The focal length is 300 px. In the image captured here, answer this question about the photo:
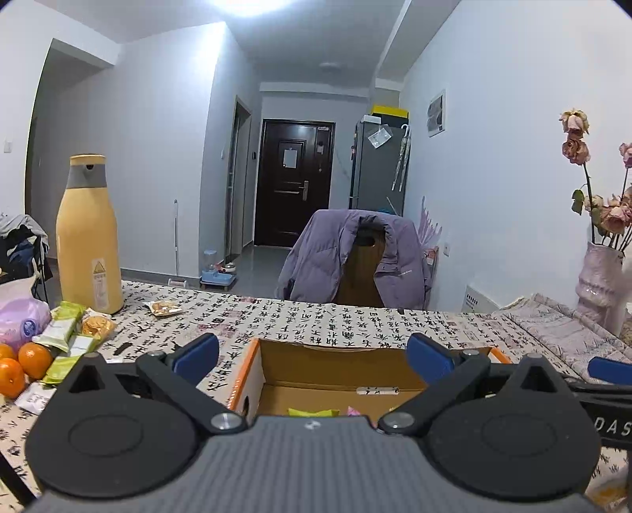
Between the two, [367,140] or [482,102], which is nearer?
[482,102]

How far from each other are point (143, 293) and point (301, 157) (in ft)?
14.227

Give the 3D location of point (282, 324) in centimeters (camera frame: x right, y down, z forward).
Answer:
(-5.9, 11.7, 55.0)

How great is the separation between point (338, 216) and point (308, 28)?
2522 millimetres

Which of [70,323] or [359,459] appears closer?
[359,459]

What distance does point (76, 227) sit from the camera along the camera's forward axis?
39.8cm

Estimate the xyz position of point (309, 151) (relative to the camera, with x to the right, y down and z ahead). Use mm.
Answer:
(-61, -1809, 4537)

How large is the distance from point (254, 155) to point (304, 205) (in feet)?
3.736

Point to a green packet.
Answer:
[327, 413]

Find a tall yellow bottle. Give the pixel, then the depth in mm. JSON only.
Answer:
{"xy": [89, 237], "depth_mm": 418}

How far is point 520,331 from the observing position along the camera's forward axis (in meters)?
0.560

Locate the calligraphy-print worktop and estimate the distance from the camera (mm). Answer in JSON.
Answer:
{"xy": [316, 320], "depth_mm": 572}

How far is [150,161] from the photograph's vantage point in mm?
2443

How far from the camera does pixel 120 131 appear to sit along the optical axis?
2.352 meters

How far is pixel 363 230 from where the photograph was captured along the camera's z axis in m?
1.200

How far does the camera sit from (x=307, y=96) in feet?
13.855

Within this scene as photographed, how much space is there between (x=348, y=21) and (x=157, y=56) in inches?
77.61

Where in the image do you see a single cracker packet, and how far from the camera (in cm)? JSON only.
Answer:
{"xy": [164, 308], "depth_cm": 52.4}

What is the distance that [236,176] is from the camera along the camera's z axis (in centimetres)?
374.7

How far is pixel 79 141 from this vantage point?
2344mm

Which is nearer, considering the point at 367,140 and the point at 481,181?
the point at 481,181

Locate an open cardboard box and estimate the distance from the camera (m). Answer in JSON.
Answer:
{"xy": [336, 367], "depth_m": 0.357}
